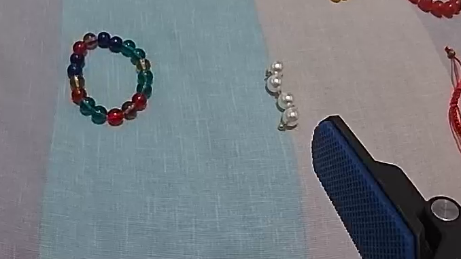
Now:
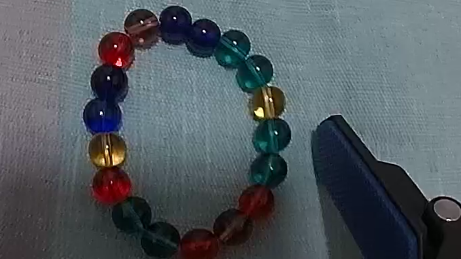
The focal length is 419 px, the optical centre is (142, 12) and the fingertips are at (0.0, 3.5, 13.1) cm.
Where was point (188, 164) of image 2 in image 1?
[110, 88]
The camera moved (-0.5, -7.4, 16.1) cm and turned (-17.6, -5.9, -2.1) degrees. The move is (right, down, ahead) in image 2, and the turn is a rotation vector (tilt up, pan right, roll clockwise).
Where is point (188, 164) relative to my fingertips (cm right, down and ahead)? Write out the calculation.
Match in image 1: (110, 88)
Lens distortion: small
With the camera's turn undone = (110, 88) rotated by (17.6, 5.9, 2.1) degrees = (153, -42)
Disparity in y = -42 − 164 = -206 px
Pixels from centre = -42 − 12 = -54 px
Depth = (focal length × move down − pixels from centre × move ahead) / disparity = (419 × (-7.4) − (-54) × 16.1) / (-206) = (-3100.6 − (-869.4)) / (-206) = -2231.2 / (-206) = 10.8 cm
Right of the camera ≈ 1.3 cm
Down from the camera ≈ 4.1 cm
Offset = (right, down, depth) − fingertips = (1.3, 4.1, 10.8) − (0.0, 3.5, 13.1) = (1.3, 0.6, -2.3) cm
Is that point where the fingertips would close? yes
